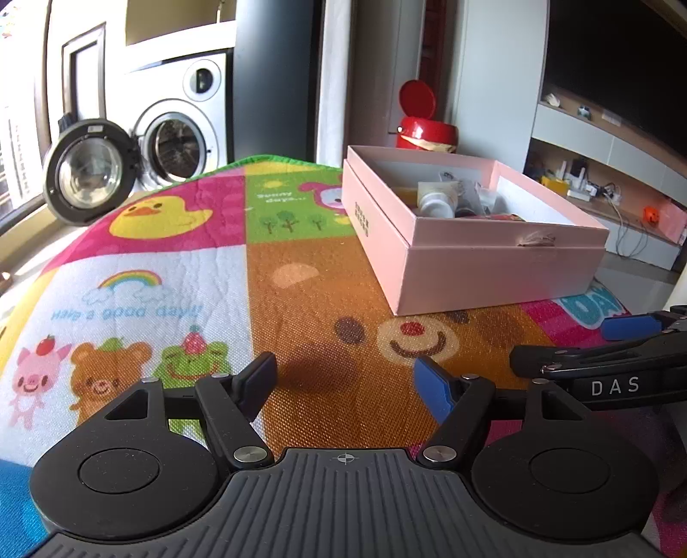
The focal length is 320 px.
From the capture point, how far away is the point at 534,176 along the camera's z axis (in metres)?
1.633

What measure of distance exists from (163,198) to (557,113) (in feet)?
6.044

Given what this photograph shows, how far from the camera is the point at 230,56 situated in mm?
972

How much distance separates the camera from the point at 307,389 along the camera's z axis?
0.514 ft

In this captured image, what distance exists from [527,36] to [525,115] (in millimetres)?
451

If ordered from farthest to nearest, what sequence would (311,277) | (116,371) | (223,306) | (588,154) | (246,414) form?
1. (588,154)
2. (311,277)
3. (223,306)
4. (116,371)
5. (246,414)

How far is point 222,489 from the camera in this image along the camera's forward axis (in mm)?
49

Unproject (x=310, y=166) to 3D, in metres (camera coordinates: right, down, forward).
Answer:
(-0.050, -0.172, 0.456)

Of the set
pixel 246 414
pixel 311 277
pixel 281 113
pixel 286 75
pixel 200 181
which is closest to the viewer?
pixel 246 414

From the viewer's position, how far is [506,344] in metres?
0.190

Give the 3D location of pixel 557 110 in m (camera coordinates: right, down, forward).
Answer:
(1.147, -0.923, 1.258)

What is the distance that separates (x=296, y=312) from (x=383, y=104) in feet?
4.393

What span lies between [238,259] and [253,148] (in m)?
1.121

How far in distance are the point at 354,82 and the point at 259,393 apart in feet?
4.624

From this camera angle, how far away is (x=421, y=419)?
0.144 meters

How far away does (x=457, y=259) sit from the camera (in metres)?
0.187

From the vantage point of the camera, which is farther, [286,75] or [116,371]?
[286,75]

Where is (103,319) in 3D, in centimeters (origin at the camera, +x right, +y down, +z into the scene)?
(-16.5, 2.6, 17.4)

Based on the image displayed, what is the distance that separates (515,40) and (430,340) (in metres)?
1.726

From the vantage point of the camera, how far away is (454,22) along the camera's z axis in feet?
3.924

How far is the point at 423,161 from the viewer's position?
34.8 centimetres

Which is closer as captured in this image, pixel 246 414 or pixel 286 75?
pixel 246 414

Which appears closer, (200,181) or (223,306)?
(223,306)
